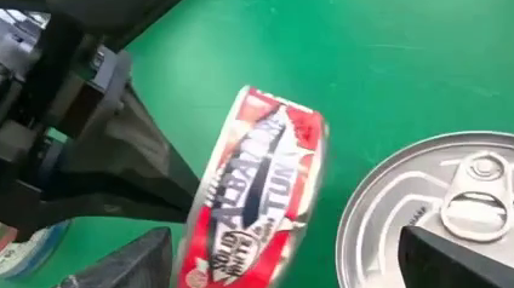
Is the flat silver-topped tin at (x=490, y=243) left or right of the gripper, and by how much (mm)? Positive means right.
+63

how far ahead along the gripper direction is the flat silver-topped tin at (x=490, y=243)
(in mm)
14

